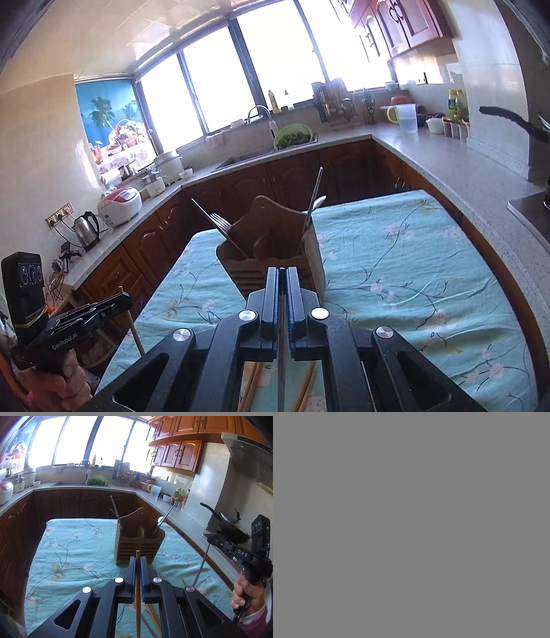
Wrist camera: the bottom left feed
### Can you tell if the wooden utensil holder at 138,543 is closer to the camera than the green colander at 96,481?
Yes.

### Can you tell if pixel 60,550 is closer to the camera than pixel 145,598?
No.

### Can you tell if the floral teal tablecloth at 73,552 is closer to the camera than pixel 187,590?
No.

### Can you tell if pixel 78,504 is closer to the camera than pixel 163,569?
No.

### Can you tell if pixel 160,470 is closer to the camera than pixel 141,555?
No.

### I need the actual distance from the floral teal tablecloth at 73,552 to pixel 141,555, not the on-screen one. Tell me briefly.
Roughly 26.1cm.

